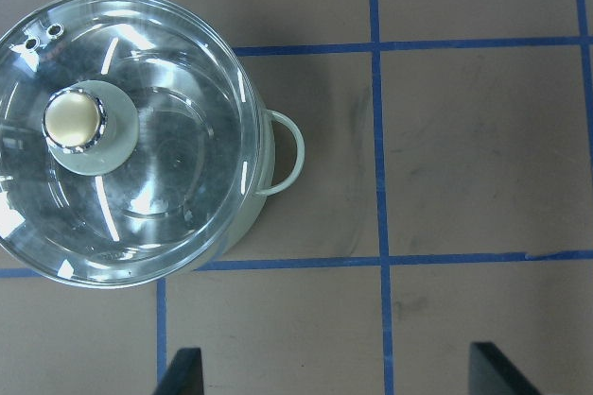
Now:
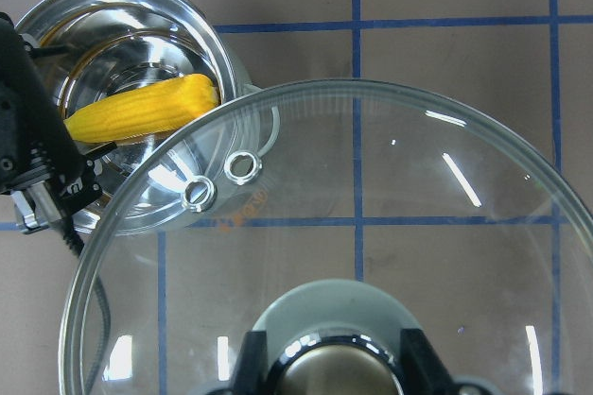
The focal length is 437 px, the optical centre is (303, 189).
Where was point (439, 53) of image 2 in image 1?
[465, 76]
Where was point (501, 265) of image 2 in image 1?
[544, 306]
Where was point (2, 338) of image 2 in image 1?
out of view
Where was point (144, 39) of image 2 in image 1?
[149, 61]
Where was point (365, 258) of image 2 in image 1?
[393, 302]
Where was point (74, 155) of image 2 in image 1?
moved
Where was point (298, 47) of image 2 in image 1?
[313, 71]
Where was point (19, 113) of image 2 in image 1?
moved
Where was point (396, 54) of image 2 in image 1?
[420, 77]
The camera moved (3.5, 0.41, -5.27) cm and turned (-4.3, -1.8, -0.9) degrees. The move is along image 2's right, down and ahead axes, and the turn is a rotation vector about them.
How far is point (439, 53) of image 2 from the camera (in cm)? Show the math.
Match in image 1: (465, 76)
Lens distortion: small
With the camera's turn undone = (465, 76) rotated by (4.3, 1.8, 0.9) degrees = (487, 41)
Shift in x = 487 − 439 = 48 px
Pixels from centre = 487 − 303 = 184 px
Depth = (focal length × move right − pixels from centre × move ahead) ÷ shift = (437 × 3.5 − 184 × (-5.27)) ÷ 48 = (1529.5 − (-969.68)) ÷ 48 = 2499.18 ÷ 48 = 52.1 cm
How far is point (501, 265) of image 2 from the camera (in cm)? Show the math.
Match in image 1: (544, 306)
Lens distortion: small
With the camera's turn undone = (544, 306) rotated by (4.3, 1.8, 0.9) degrees = (556, 277)
Shift in x = 556 − 501 = 55 px
Pixels from centre = 556 − 303 = 253 px
Depth = (focal length × move right − pixels from centre × move ahead) ÷ shift = (437 × 3.5 − 253 × (-5.27)) ÷ 55 = (1529.5 − (-1333.31)) ÷ 55 = 2862.81 ÷ 55 = 52.1 cm
